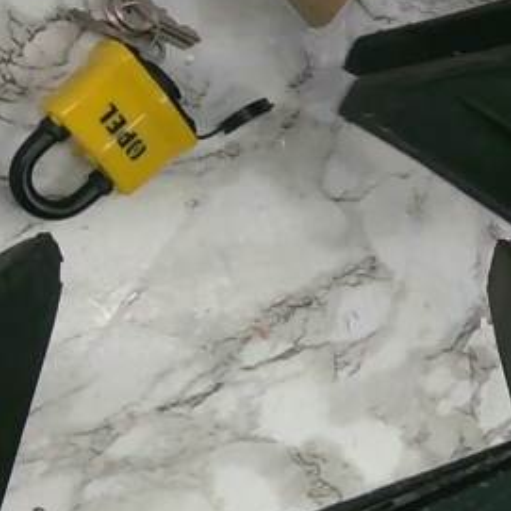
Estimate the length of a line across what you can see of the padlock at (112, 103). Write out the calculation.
Actual span ~ 4.6 cm
Edge pixels: (87, 60), (154, 172)
Span in the image = sqrt((154 - 87)**2 + (172 - 60)**2) = 131 px
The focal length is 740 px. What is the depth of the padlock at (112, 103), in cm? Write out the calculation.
Depth = focal length * actual span / span in the image = 740 * 4.6 / 131 = 26.0 cm
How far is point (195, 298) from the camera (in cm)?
30.9
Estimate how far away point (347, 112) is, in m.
0.22
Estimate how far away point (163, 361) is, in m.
0.30
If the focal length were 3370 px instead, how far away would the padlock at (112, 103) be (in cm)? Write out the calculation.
Depth = focal length * actual span / span in the image = 3370 * 4.6 / 131 = 118.3 cm
